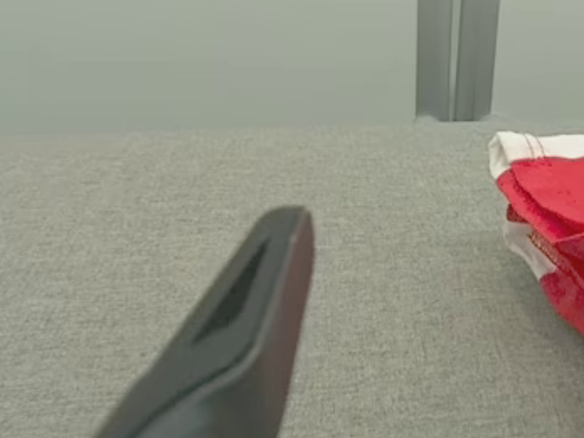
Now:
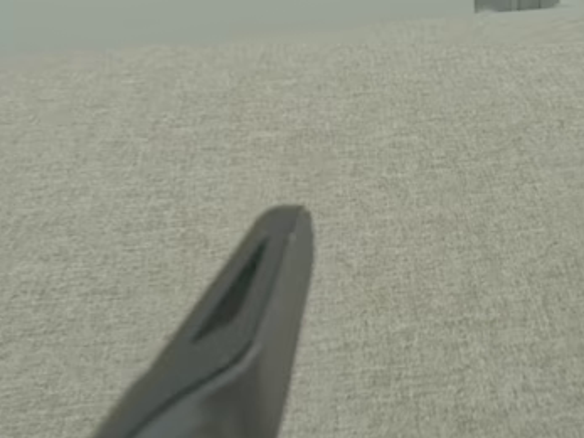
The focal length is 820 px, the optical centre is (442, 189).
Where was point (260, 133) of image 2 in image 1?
[221, 210]
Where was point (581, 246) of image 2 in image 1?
[456, 304]
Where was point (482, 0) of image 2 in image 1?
[422, 107]
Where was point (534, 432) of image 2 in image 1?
[403, 426]
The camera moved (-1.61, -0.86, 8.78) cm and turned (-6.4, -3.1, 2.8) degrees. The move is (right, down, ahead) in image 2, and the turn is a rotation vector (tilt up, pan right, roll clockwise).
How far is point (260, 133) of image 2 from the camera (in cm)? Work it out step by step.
Match in image 1: (221, 210)
Lens distortion: small
With the camera's turn undone = (221, 210) rotated by (6.4, 3.1, -2.8) degrees = (266, 128)
Shift in x = 266 − 260 = 6 px, too small to triangulate
Depth by eye ≈ 30.1 cm
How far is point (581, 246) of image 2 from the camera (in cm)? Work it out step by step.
Match in image 1: (456, 304)
Lens distortion: small
With the camera's turn undone = (456, 304) rotated by (6.4, 3.1, -2.8) degrees = (503, 210)
Shift in x = 503 − 581 = -78 px
Pixels from centre = 503 − 442 = 61 px
Depth = (focal length × move right − pixels from centre × move ahead) ÷ shift = (820 × (-1.61) − 61 × 8.78) ÷ (-78) = (-1320.2 − 535.58) ÷ (-78) = -1855.78 ÷ (-78) = 23.8 cm
